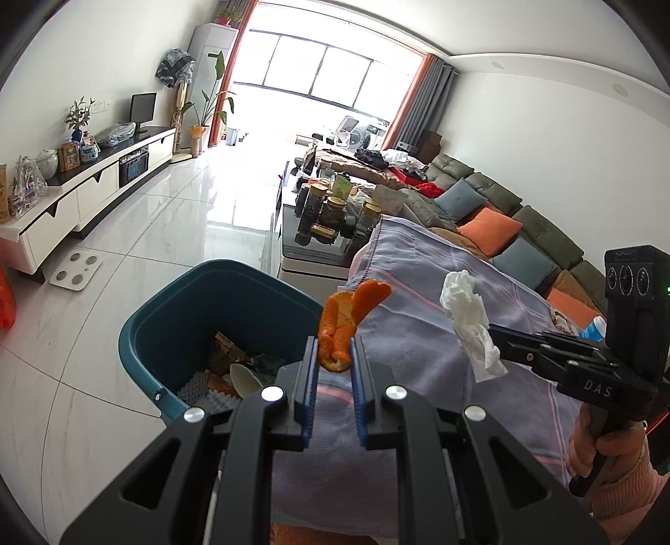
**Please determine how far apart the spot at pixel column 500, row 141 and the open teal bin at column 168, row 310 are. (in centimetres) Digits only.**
302.7

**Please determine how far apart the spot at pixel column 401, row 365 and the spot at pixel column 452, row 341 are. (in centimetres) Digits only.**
7.6

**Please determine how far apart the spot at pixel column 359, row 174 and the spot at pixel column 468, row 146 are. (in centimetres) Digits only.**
155.4

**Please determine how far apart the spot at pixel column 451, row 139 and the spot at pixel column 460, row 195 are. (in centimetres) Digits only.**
142.4

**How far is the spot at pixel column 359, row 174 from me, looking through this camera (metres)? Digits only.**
2.190

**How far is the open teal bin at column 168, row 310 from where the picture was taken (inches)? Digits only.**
9.3

